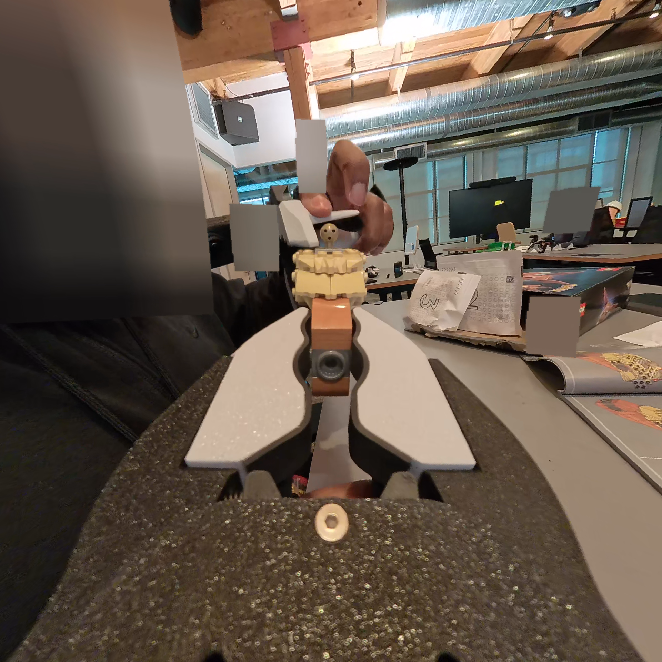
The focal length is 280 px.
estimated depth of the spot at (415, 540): 0.047 meters.
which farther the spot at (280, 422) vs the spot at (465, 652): The spot at (280, 422).
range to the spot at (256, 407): 0.076 meters.
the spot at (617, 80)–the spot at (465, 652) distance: 6.736 meters.
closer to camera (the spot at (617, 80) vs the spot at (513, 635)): The spot at (513, 635).
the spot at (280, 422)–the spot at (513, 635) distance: 0.054 meters.
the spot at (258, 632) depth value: 0.038 meters.
